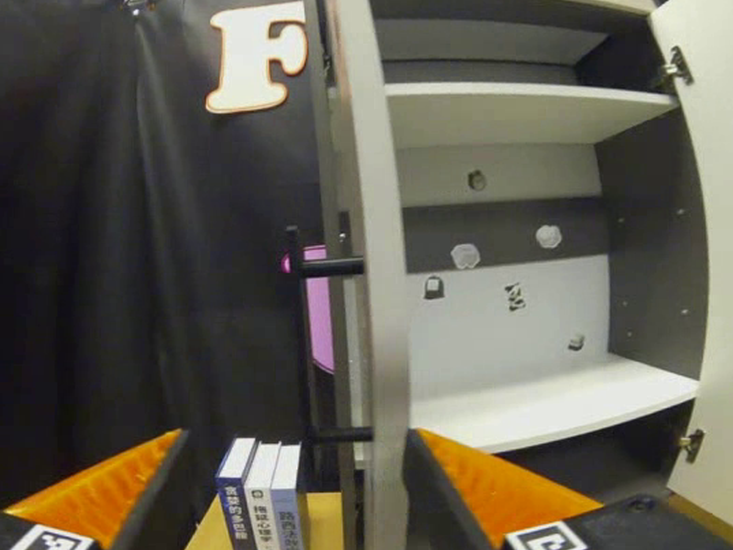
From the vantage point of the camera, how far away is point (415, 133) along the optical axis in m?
0.515

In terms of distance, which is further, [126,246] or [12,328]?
[126,246]

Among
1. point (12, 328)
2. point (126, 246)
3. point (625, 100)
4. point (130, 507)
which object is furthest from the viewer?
point (126, 246)

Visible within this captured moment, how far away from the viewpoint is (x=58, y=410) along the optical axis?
2.007 ft

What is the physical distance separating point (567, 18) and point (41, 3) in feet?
3.036

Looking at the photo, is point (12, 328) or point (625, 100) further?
point (12, 328)

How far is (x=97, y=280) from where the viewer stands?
74.8cm

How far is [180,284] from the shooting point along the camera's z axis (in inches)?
31.76

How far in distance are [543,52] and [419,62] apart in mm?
199

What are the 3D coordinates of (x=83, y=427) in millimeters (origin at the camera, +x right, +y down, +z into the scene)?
(-533, 357, 676)

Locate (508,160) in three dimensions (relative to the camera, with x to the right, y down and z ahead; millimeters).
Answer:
(221, -191, 620)

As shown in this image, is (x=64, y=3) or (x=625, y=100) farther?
(x=64, y=3)

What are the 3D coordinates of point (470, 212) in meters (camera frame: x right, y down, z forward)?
(0.155, -0.102, 0.626)

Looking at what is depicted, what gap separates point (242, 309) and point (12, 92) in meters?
0.642

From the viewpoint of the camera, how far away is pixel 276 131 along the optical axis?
80.1 centimetres

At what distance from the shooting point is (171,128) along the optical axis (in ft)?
2.554

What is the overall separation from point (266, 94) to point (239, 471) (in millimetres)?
769

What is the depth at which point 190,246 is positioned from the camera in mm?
802

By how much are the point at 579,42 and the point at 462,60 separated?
19.1 centimetres

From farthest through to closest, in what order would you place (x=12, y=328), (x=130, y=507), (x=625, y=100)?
(x=12, y=328), (x=625, y=100), (x=130, y=507)

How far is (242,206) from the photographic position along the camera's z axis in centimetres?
80.6

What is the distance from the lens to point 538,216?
63.1 centimetres

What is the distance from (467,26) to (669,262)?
1.454 ft
